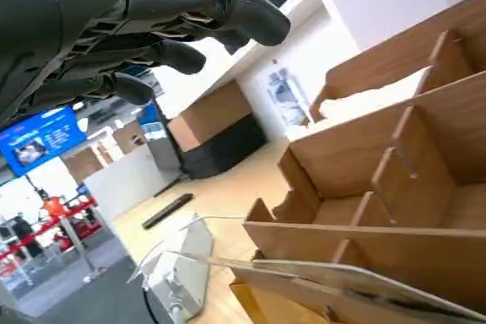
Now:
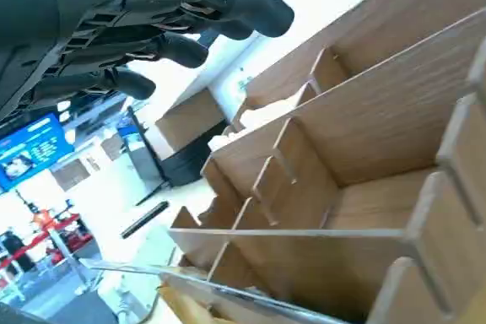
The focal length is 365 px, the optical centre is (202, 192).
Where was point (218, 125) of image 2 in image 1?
[243, 118]
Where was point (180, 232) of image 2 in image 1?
[264, 226]
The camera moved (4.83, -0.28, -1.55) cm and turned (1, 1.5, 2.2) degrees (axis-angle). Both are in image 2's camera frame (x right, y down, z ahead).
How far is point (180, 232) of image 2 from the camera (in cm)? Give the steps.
Match in image 1: (264, 226)
Lens distortion: small
Corrected for the turn = (264, 226) rotated by (-1, -1.5, -2.2) degrees = (256, 230)
Parallax in x = 256 - 180 = 76 px
Pixels from centre = 256 - 202 = 54 px
Depth = (focal length × move right - pixels from centre × move ahead) / parallax = (365 × 4.83 - 54 × (-1.55)) / 76 = (1762.95 - (-83.7)) / 76 = 1846.65 / 76 = 24.3 cm
